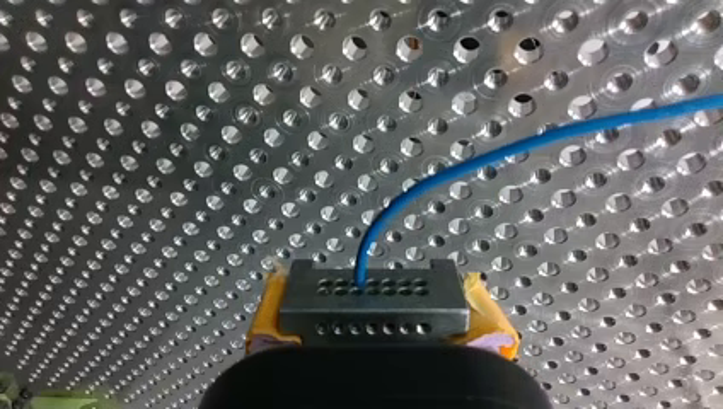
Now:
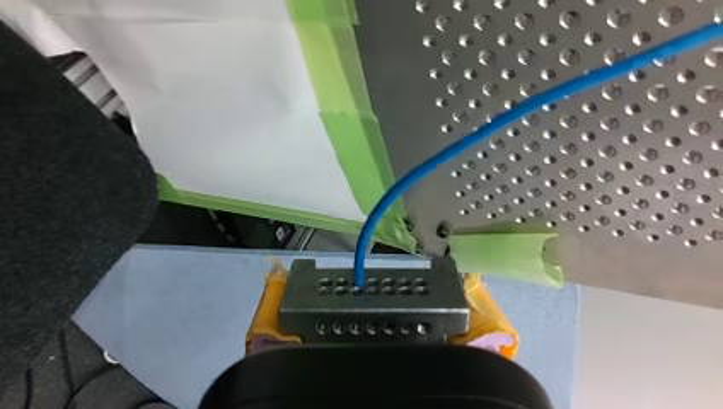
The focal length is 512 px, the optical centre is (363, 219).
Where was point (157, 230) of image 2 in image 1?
out of view
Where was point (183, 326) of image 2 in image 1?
out of view
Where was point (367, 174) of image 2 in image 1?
out of view
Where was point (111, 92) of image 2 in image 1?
out of view
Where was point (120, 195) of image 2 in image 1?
out of view
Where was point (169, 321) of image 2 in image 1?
out of view
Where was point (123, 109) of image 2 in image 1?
out of view
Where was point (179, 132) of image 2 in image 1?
out of view
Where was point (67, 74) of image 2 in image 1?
out of view
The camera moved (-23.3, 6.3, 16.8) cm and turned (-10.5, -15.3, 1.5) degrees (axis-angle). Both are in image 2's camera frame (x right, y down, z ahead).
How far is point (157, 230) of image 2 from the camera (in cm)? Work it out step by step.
In image 1: out of view, so can't triangulate
Estimated depth ≈ 83.0 cm
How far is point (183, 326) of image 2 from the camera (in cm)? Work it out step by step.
In image 1: out of view, so can't triangulate
Estimated depth ≈ 62.2 cm
